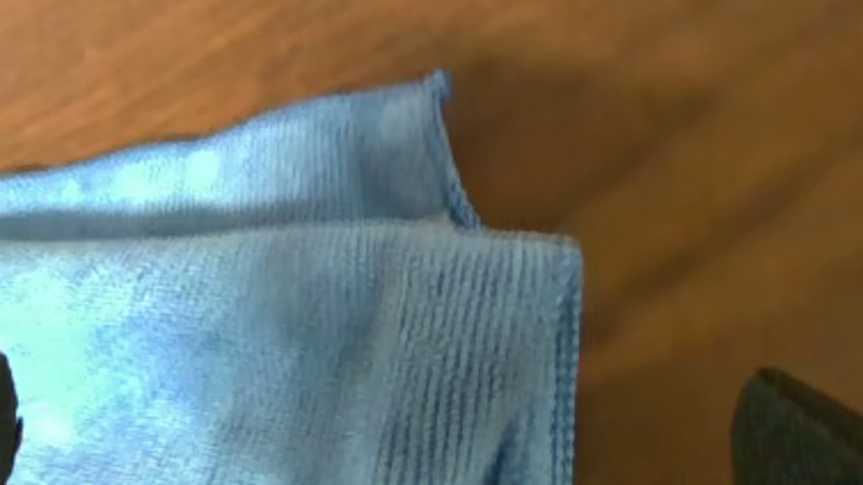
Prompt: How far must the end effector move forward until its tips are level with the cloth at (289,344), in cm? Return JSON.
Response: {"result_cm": 4.5}

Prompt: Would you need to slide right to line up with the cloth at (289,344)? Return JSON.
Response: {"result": false}

